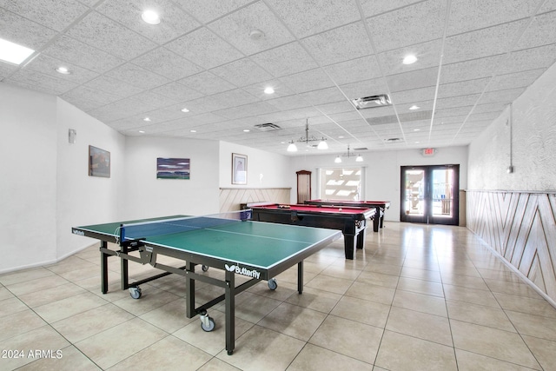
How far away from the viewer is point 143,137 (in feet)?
23.9

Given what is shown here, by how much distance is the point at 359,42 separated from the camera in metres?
2.56

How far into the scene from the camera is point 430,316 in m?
2.54

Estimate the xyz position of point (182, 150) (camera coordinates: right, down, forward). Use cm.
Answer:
(-294, -107, 765)

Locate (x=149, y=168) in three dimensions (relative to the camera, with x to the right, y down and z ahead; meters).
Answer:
(-3.76, -0.51, 7.31)

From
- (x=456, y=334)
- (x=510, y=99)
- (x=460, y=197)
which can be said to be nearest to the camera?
(x=456, y=334)

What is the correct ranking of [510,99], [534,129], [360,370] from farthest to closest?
1. [510,99]
2. [534,129]
3. [360,370]

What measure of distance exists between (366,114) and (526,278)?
3.59m

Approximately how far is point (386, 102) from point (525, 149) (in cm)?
213

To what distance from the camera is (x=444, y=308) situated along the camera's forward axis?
2736 mm

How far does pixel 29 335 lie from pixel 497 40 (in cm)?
516

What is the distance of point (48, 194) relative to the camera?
4148mm

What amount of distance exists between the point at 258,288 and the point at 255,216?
2.59 meters

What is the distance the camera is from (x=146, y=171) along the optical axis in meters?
7.28

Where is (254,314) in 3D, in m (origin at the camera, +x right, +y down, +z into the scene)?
(-0.25, 1.33, 2.59)

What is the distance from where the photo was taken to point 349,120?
550 centimetres

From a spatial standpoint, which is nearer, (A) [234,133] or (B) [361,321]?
(B) [361,321]

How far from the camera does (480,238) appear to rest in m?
6.39

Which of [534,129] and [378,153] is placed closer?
[534,129]

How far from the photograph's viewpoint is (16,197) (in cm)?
381

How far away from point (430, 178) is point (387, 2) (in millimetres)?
9044

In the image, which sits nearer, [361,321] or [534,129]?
[361,321]

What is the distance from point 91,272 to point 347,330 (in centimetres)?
381
